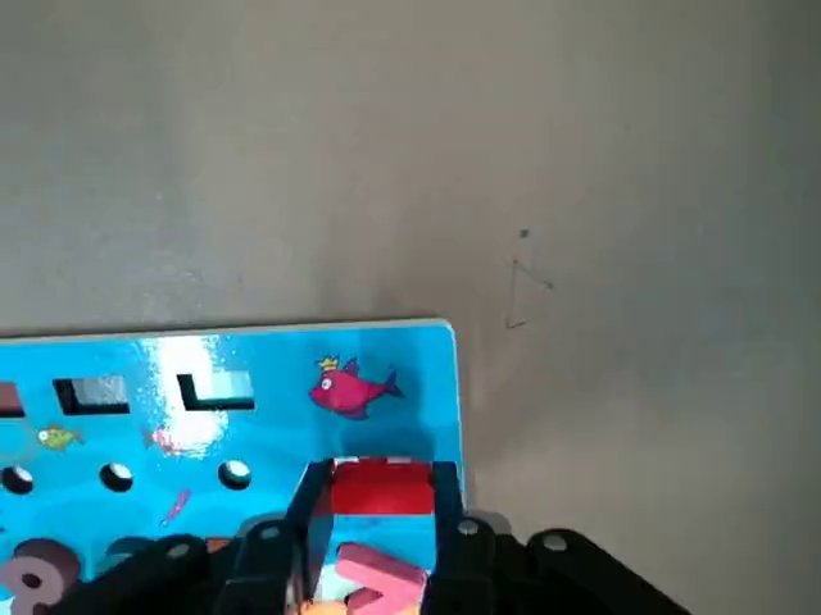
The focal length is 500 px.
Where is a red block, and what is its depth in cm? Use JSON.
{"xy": [382, 487], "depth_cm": 14.9}
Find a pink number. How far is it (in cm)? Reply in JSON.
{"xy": [382, 581], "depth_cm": 18.1}
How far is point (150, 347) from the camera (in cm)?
16.8
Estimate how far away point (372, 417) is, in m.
0.17
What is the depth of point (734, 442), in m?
0.17
